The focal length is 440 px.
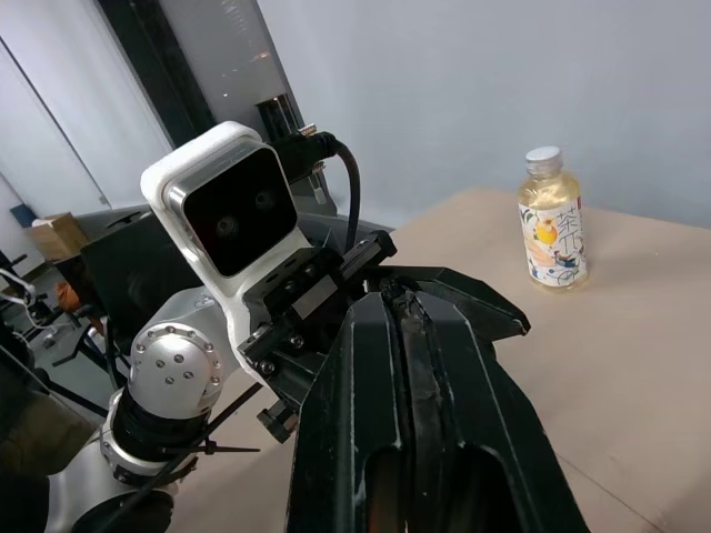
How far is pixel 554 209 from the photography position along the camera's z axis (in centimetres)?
47.7

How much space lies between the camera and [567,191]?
1.553ft

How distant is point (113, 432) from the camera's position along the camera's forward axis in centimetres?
29.4

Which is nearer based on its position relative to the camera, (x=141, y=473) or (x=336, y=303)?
(x=336, y=303)

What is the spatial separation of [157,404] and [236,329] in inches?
5.11

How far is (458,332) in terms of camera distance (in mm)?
73

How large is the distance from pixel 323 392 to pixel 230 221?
112 mm

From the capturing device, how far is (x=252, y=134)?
17.1 cm

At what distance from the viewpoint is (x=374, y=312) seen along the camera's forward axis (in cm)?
8.1

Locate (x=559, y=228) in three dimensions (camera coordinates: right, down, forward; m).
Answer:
(0.231, -0.045, 0.483)

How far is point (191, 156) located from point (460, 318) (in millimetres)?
125

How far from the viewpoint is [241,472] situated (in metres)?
0.46

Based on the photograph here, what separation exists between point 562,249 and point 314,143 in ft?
1.31

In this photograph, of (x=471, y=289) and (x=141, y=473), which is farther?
(x=141, y=473)

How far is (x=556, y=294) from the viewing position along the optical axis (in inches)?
20.96

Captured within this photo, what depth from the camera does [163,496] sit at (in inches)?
12.77

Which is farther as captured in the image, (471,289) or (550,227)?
(550,227)

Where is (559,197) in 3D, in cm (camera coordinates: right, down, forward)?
(22.6, -7.8, 47.4)

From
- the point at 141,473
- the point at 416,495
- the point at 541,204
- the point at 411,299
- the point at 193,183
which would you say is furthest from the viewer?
the point at 541,204

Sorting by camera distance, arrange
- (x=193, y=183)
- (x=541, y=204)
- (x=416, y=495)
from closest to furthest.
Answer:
(x=416, y=495), (x=193, y=183), (x=541, y=204)

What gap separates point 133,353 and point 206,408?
6.1 centimetres

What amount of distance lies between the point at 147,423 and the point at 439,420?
10.85 inches

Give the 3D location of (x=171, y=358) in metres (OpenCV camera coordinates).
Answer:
(-0.106, 0.053, 0.260)
